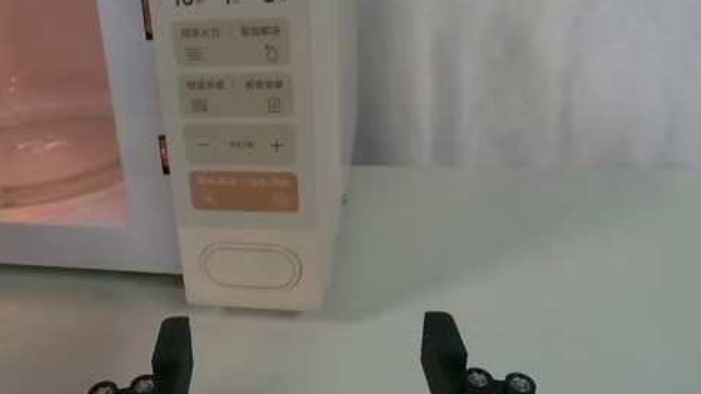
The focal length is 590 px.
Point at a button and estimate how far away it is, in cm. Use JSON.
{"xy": [248, 265], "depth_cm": 32.4}
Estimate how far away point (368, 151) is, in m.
0.626
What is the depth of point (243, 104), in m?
0.292
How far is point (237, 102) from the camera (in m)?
0.292
